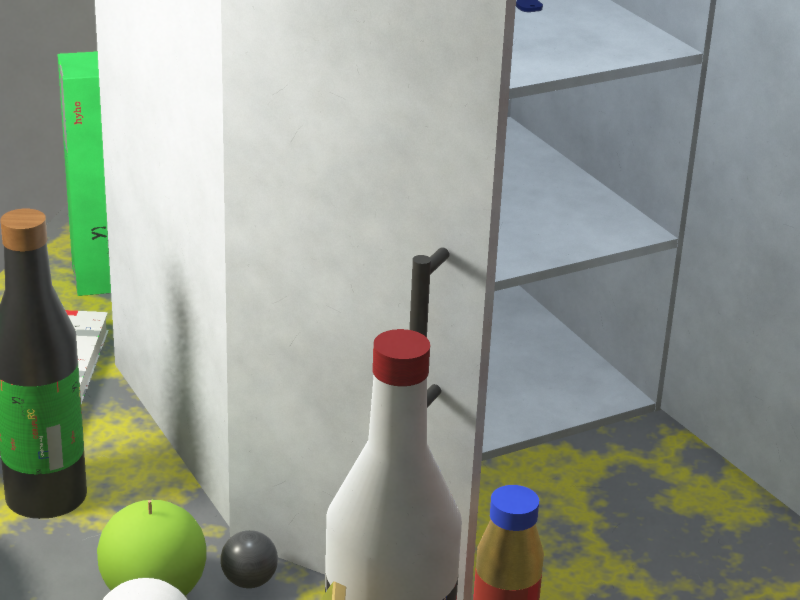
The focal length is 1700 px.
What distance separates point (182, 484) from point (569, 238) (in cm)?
34.9

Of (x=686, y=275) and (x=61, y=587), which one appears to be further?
(x=686, y=275)

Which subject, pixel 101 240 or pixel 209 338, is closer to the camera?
pixel 209 338

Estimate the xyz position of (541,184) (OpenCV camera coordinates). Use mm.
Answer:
(115, -94, 1384)

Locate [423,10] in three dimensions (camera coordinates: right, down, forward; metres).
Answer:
(0.013, -0.163, 0.955)

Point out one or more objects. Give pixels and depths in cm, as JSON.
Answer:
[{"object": "key", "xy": [529, 5], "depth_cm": 129.7}]

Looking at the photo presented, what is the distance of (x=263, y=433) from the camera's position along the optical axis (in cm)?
115.9

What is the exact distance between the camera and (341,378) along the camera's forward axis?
1104 mm

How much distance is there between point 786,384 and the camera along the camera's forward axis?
49.14 inches

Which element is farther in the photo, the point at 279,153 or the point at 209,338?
the point at 209,338

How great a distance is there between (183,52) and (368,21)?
18.7cm

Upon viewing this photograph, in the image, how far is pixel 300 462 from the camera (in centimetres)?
115.4

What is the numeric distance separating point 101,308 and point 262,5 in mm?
559

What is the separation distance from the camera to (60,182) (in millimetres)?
3046

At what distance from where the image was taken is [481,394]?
3.487ft

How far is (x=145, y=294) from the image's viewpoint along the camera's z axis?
51.30 inches

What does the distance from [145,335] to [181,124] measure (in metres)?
0.236

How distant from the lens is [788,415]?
1255 mm
